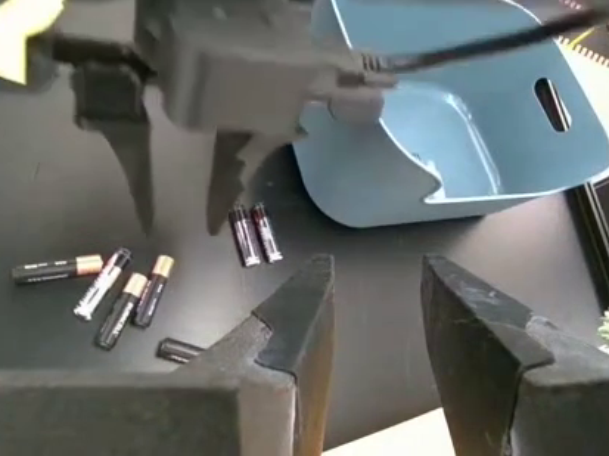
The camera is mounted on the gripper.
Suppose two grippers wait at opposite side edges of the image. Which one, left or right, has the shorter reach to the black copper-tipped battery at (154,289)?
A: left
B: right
A
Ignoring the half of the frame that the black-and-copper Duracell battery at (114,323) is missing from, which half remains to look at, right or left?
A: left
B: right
A
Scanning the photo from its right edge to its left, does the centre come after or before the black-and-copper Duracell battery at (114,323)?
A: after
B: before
B
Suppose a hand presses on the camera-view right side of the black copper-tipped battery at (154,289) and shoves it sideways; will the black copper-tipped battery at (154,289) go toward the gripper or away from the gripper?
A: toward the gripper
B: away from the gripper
B
